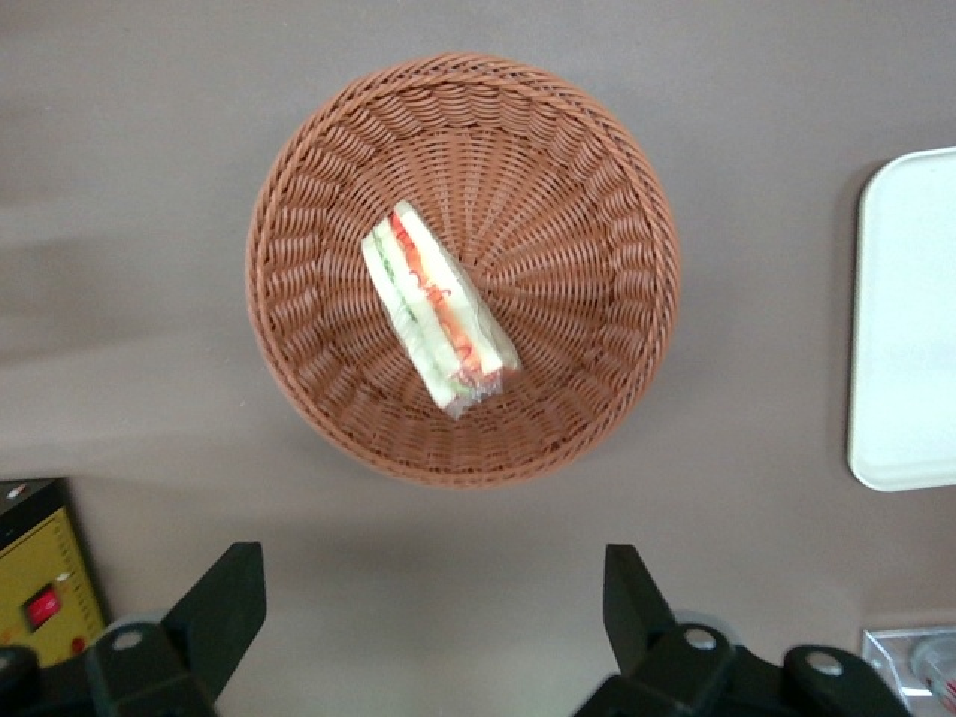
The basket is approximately 28.9 cm in width.
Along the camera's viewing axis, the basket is 41.0 cm out.
